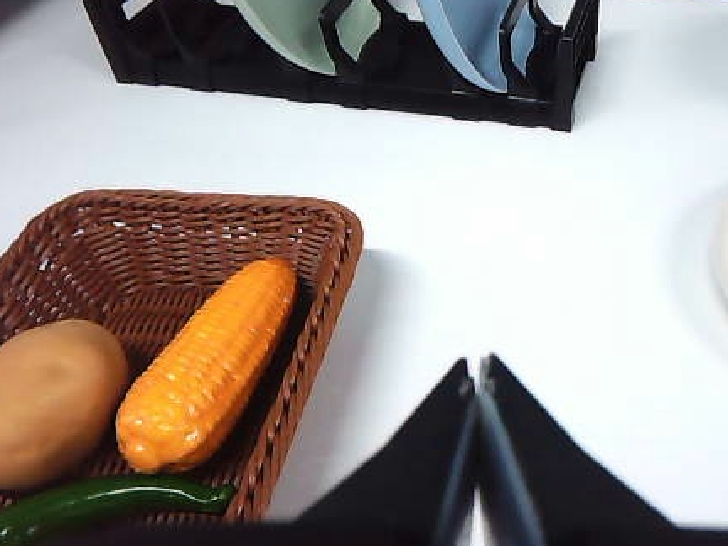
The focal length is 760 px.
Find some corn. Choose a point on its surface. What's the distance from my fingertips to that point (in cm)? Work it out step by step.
Where the fingertips would meet: pixel (484, 414), depth ≈ 12.3 cm
Corn: pixel (208, 363), depth ≈ 35.7 cm
Forward = object depth - fingertip depth = 35.7 - 12.3 = 23.4 cm
Right of the fingertips ≈ -12.8 cm
Down from the fingertips ≈ 3.2 cm
Distance = √(forward² + right² + down²) = √(23.4² + (-12.8)² + 3.2²) = 26.9 cm
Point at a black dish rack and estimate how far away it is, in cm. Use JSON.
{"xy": [347, 58], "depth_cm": 61.2}
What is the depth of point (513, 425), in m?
0.102
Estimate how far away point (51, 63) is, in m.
0.713
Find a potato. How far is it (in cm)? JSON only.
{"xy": [29, 403], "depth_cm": 33.5}
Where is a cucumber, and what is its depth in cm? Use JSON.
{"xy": [69, 516], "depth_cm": 32.9}
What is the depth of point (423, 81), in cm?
61.9
